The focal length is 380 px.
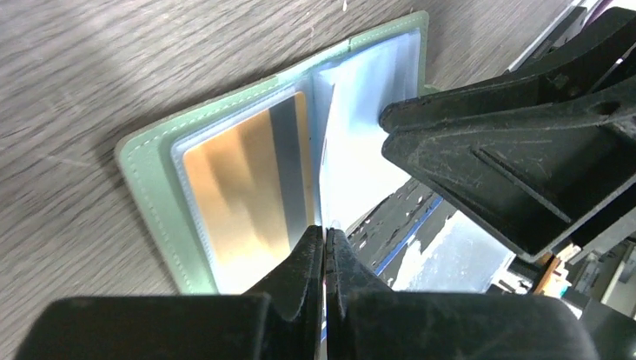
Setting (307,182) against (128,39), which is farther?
(307,182)

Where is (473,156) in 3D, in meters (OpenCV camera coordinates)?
(0.063, -0.010, 0.150)

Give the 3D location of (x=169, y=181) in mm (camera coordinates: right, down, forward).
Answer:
(-47, 0, 121)

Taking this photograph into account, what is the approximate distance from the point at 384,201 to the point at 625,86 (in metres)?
0.140

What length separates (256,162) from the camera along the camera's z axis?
145 mm

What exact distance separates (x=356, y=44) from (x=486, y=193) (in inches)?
3.32

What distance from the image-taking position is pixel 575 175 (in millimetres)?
148

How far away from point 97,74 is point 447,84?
204 mm

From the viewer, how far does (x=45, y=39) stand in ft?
0.287

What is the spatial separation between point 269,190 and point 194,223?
0.034 metres

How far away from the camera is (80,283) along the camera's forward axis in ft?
0.383

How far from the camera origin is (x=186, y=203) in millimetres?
129

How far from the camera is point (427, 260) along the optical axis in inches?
13.83

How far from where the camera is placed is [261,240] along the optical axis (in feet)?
0.544

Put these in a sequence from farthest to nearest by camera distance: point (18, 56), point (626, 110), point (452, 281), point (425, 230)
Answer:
point (452, 281) > point (425, 230) > point (626, 110) > point (18, 56)

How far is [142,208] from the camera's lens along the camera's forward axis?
0.389 feet

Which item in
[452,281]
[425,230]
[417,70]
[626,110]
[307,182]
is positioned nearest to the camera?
[626,110]

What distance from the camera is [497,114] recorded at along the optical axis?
146 millimetres

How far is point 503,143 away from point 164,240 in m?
0.131

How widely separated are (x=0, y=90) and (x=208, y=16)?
0.055 m

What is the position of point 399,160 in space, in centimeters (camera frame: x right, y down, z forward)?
(3.4, -0.8, 15.6)

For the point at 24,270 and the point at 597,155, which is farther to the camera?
the point at 597,155

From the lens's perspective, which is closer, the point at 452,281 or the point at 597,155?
the point at 597,155
